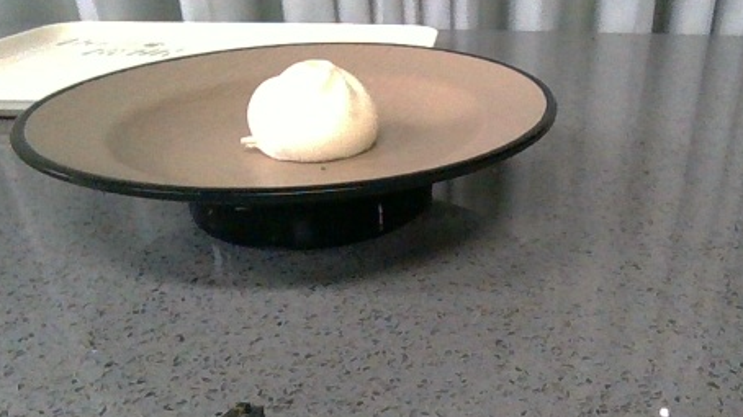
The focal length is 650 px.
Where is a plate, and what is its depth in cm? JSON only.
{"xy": [153, 131], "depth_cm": 29.5}
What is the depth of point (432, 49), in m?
0.37
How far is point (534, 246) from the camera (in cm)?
27.1
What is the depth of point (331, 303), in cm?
23.3
